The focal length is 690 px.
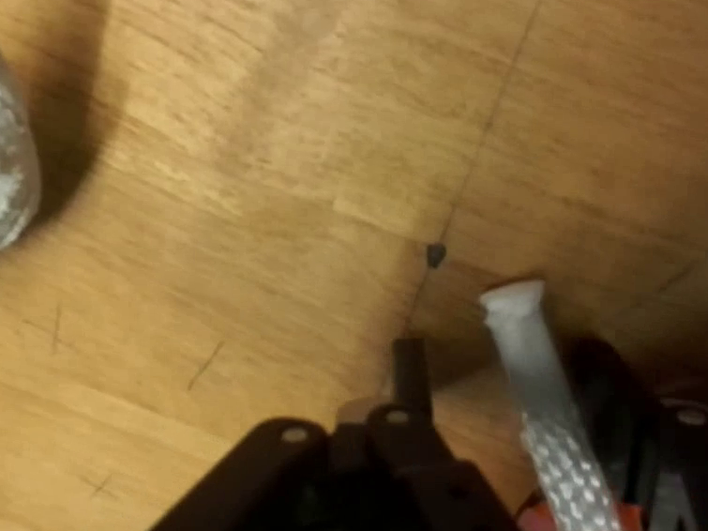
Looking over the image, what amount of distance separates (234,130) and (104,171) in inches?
1.43

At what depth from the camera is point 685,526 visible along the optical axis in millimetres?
96

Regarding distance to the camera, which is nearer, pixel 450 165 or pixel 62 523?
pixel 450 165

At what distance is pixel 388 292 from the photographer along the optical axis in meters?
0.173

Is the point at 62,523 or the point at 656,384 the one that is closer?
the point at 656,384

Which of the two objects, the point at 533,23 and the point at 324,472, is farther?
the point at 533,23

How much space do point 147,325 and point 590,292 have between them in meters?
0.116

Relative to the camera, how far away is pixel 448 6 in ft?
0.482

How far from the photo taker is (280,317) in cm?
18.1

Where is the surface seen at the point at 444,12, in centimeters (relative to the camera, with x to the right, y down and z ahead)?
(1.9, -5.4, 14.7)

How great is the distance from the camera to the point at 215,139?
16.7 cm

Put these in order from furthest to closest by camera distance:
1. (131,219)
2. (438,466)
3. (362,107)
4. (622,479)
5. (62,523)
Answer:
(62,523) > (131,219) > (362,107) > (622,479) > (438,466)

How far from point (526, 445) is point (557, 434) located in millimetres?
25

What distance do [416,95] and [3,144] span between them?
86 mm

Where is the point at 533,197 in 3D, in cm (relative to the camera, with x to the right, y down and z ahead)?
(4.1, -1.6, 15.8)

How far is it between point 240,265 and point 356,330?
34 millimetres

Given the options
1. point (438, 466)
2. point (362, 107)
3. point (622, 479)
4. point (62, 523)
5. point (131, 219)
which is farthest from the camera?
point (62, 523)

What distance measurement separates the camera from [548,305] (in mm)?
167

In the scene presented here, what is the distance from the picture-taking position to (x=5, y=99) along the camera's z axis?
0.141 metres

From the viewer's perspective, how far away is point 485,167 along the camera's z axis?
157mm

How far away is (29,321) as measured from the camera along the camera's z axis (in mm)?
195

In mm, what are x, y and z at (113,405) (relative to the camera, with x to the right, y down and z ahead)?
(-70, 41, 201)

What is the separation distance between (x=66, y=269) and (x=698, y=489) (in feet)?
0.522
